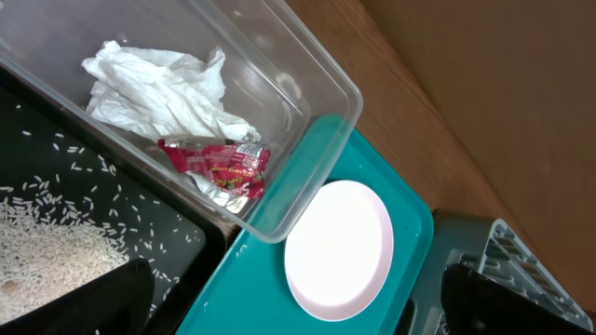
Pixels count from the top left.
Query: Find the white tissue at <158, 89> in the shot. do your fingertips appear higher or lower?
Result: In the shot, the fingertips appear lower than the white tissue at <158, 89>.
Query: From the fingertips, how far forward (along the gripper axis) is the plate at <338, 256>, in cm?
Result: Around 25.6 cm to go.
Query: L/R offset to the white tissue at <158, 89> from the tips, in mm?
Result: Roughly 126 mm left for the white tissue at <158, 89>.
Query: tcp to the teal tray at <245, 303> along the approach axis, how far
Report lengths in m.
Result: I'd say 0.176 m.
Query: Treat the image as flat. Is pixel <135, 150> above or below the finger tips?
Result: Pixel <135, 150> appears above the finger tips in the image.
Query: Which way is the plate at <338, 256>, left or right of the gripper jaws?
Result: I'm going with right.
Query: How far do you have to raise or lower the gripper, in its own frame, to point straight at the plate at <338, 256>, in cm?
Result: The up/down move of the end effector in its own frame that lines it up with the plate at <338, 256> is 22.5 cm down.
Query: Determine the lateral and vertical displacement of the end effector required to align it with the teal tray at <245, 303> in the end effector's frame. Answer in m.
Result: In the tool frame, pointing the fingers straight at the teal tray at <245, 303> calls for a shift of 0.063 m left and 0.226 m down.
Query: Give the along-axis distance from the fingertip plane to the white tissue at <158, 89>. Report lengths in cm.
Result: About 20.3 cm along the axis.
